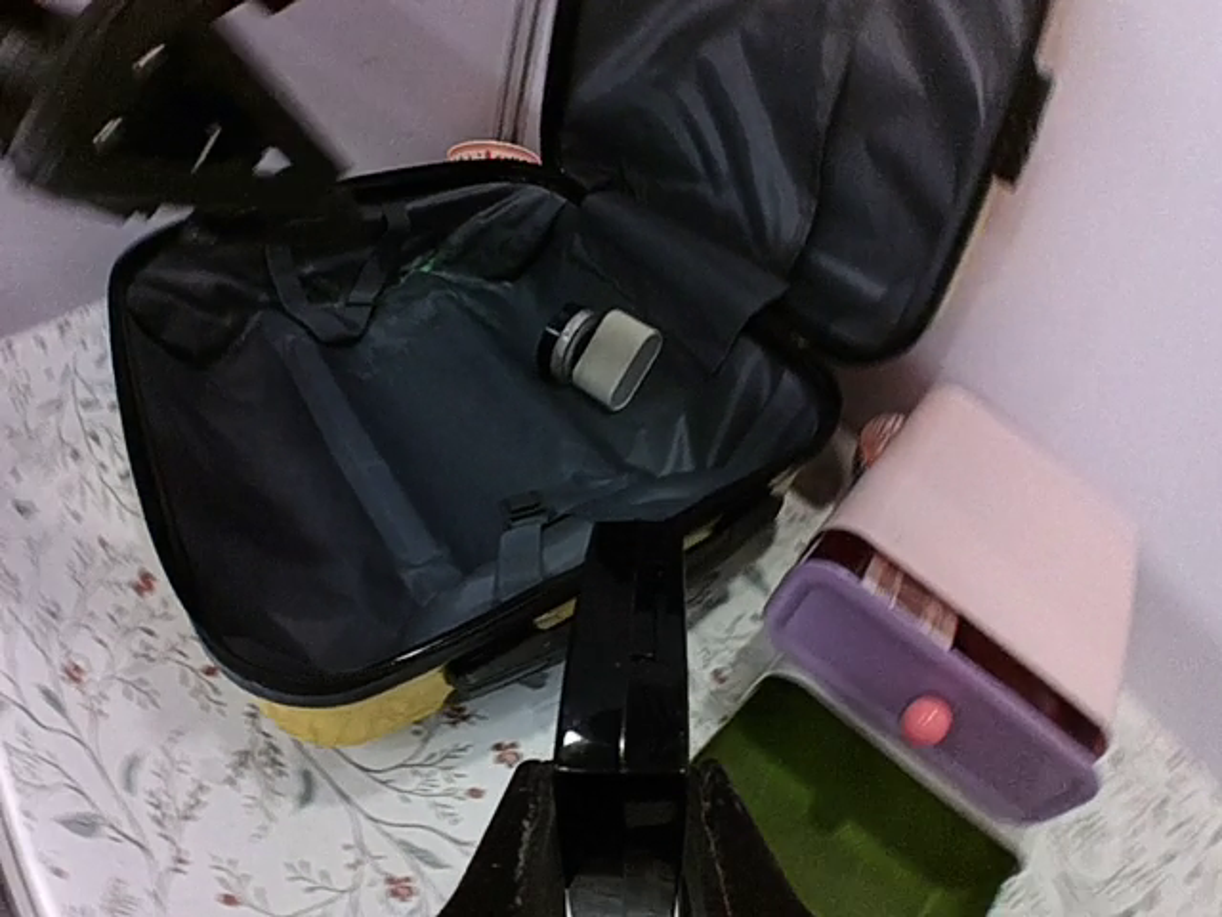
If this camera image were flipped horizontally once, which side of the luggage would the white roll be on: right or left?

Left.

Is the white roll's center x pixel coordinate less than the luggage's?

No.

